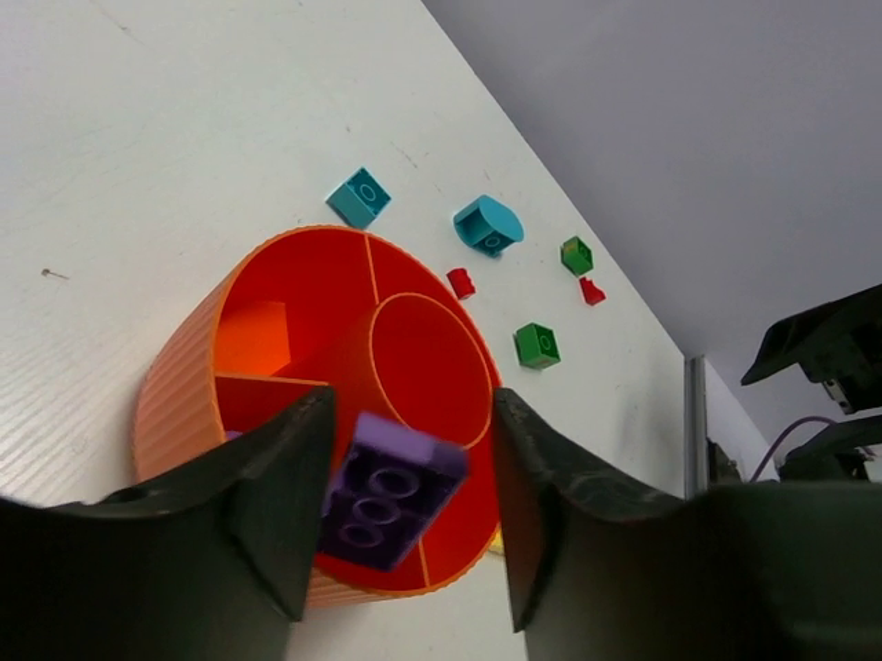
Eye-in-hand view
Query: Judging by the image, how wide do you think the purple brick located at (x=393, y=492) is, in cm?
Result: 2.8
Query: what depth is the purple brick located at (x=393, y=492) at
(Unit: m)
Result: 0.139
